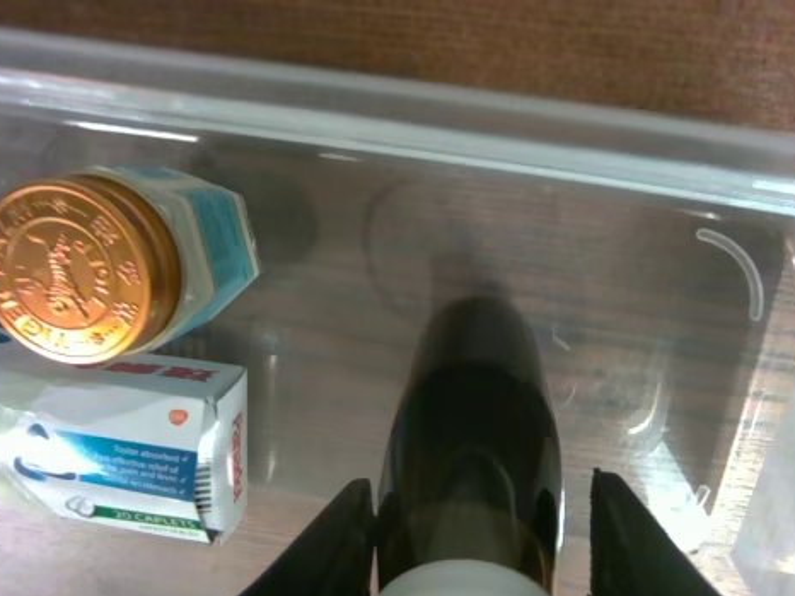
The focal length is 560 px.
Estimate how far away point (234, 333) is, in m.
0.173
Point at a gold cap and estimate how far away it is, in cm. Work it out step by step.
Location: (77, 250)
Edges: (65, 181), (92, 362)
Size in the image = √((92 - 65)² + (362 - 181)²) = 183 px
True size ≈ 3.8 cm
Depth = focal length · true size / size in the image = 560 · 3.8 / 183 = 11.6 cm
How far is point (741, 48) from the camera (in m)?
0.141
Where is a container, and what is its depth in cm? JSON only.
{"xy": [434, 193], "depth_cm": 15.7}
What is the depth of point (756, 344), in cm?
16.1
